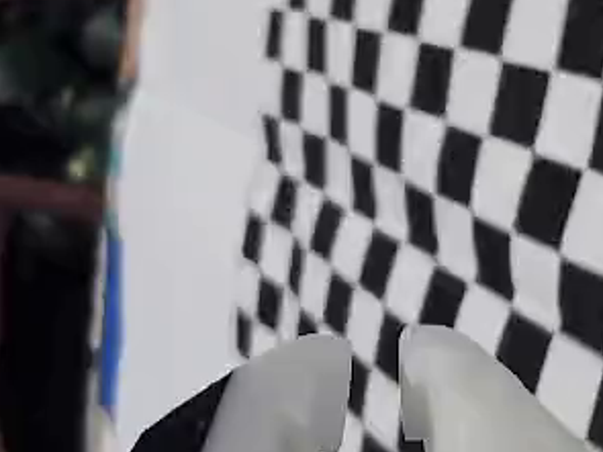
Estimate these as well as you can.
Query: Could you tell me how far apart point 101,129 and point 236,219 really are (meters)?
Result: 0.633 m
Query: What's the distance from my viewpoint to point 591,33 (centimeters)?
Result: 24.6 cm
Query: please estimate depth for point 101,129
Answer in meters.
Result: 1.069 m
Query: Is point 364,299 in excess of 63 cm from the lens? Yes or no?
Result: no
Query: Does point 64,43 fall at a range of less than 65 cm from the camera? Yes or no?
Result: no
